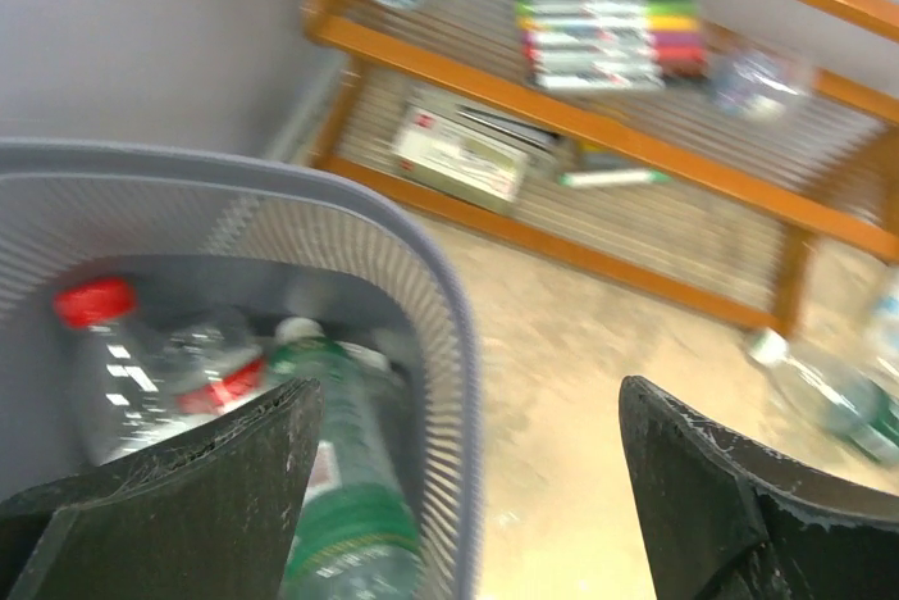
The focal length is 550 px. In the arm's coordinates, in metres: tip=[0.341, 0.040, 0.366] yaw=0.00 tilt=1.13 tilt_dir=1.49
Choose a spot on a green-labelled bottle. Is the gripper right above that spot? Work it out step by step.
Green-labelled bottle: pixel (355, 562)
Spot straight below the gripper: (443, 410)
Gap right in the image ≈ -0.033 m
Gap up in the image ≈ -0.063 m
Image right, in the arm's axes = (cos(yaw), sin(yaw)) = (cos(0.00), sin(0.00)) = (1.000, 0.000)
Image up, in the arm's axes = (-sin(yaw), cos(yaw)) = (0.000, 1.000)
Move = gap right × image right + gap up × image up = -0.033 × (1.000, 0.000) + (-0.063) × (0.000, 1.000) = (-0.033, -0.063) m
New position = tip + move = (0.341, 0.040) + (-0.033, -0.063) = (0.308, -0.023) m
Length of the move = √((-0.033)² + (-0.063)²) = 0.071 m
Lined up (within 0.02 m)? 0.071 ≥ 0.02, so no
